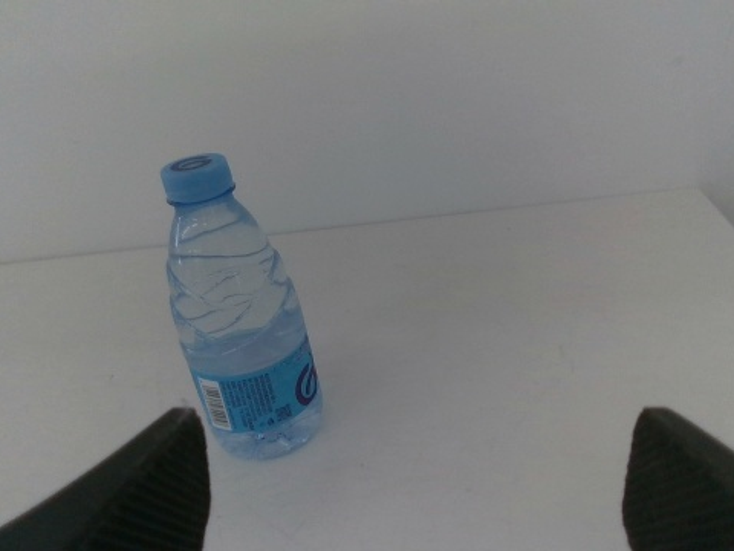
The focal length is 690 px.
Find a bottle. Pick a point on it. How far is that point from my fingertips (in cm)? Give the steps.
Where the fingertips would meet: at (419, 459), depth ≈ 11.9 cm
Bottle: at (242, 312), depth ≈ 34.2 cm
Forward = object depth - fingertip depth = 34.2 - 11.9 = 22.3 cm
Right of the fingertips ≈ -7.5 cm
Down from the fingertips ≈ -1.3 cm
Straight-line distance = sqrt(forward^2 + right^2 + down^2) = sqrt(22.3^2 + (-7.5)^2 + (-1.3)^2) = 23.6 cm
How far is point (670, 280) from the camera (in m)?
0.50
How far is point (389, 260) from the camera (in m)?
0.58
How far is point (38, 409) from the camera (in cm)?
45.5
